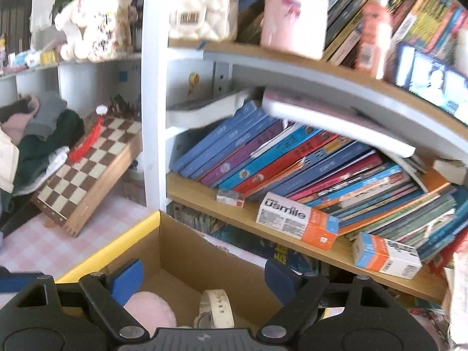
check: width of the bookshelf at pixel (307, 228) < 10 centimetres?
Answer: Yes
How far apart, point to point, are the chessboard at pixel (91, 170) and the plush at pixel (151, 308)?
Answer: My estimate is 305 millimetres.
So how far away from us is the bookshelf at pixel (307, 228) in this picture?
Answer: The camera is 382 millimetres from the bookshelf at pixel (307, 228).
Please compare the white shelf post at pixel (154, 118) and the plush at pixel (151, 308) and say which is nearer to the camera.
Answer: Should be the plush.
